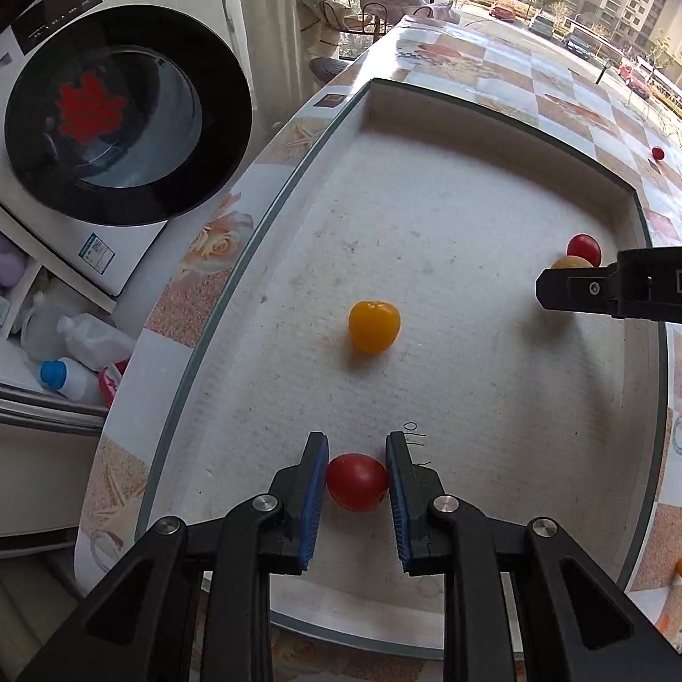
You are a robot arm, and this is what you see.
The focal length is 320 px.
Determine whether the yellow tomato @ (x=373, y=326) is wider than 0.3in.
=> yes
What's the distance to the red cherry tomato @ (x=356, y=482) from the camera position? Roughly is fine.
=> Its depth is about 4in.
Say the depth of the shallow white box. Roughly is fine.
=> About 7in.
